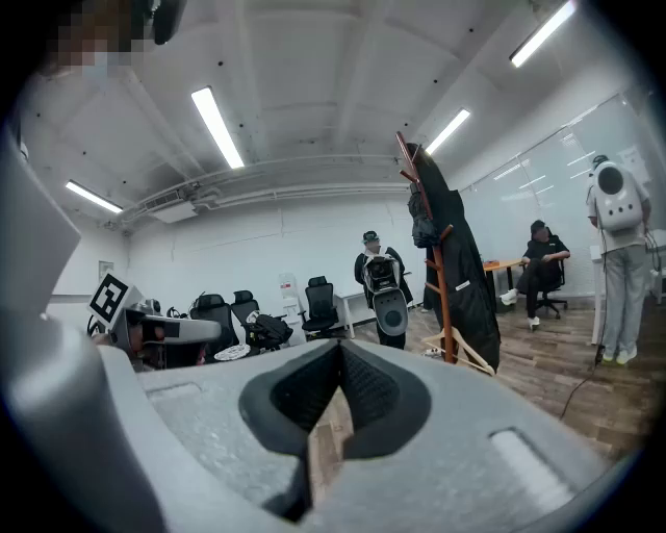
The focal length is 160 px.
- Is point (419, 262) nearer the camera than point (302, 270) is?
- No.
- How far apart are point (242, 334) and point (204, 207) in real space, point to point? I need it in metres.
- 2.82 m.
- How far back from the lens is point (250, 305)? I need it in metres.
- 2.27 m.
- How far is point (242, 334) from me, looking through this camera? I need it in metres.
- 2.60 m.
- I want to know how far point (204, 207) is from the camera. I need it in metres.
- 2.79 m.
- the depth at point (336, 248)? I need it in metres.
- 3.30 m.
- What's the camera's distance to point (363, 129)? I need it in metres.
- 2.69 m.
